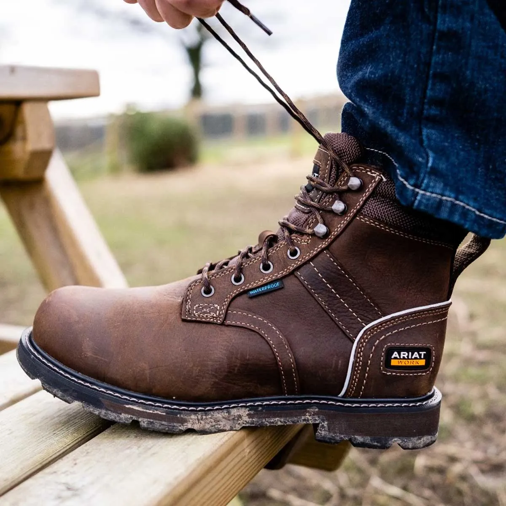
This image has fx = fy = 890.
**What is the maximum extent of the brown leather work boot (centimetres)? Leave out the unit.**
33.8

**Longest side of the boot sole — how long (centimetres)? Leave out the unit.**
30.3

**What's the camera's distance to the boot sole (centimetres)? Leave out the unit.**
63.9

